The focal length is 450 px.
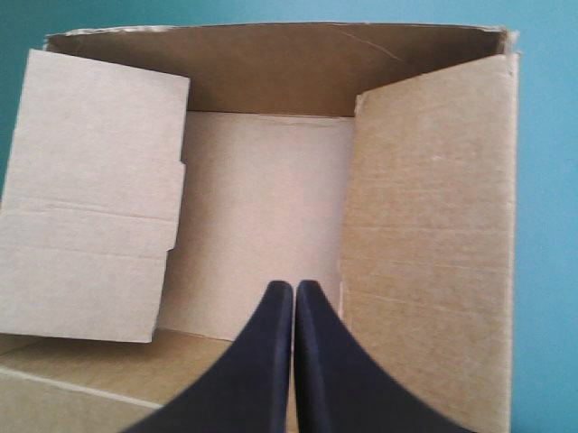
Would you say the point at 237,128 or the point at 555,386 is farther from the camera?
the point at 237,128

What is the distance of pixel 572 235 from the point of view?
0.293 m

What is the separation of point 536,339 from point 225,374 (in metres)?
0.280

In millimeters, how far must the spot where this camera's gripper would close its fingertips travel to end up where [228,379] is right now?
50

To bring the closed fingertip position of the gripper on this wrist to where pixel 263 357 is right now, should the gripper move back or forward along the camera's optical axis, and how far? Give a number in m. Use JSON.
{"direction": "back", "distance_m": 0.041}

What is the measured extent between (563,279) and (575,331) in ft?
0.108

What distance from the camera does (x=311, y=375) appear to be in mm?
77

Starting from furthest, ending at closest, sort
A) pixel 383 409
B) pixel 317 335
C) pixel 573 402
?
pixel 573 402, pixel 317 335, pixel 383 409

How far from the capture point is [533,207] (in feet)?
0.996

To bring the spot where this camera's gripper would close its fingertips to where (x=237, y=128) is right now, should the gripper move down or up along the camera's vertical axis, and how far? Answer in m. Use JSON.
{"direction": "up", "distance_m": 0.086}

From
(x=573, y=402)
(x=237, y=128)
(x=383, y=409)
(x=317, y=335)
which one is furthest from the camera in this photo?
(x=237, y=128)

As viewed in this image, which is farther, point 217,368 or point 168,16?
point 168,16

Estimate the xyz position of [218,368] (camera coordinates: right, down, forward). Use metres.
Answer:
(-0.012, 0.030, 0.077)

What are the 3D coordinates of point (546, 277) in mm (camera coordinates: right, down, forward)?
(169, 53, 294)

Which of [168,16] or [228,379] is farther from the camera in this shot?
[168,16]

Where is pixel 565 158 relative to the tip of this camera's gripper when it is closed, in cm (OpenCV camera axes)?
(18.5, -5.7, 18.1)

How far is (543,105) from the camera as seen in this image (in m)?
0.314

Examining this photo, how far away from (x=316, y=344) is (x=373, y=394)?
19mm

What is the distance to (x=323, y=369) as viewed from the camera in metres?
0.077

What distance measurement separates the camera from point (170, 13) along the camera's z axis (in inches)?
15.89

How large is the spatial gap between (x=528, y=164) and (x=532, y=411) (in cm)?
16.0

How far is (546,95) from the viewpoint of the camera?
314 mm

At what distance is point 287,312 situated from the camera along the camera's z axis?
0.325 ft

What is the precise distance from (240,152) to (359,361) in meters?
0.282

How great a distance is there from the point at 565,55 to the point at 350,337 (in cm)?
31.8

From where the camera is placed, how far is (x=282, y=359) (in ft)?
0.271

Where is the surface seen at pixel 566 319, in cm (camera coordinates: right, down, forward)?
(17.7, 7.9, 28.6)
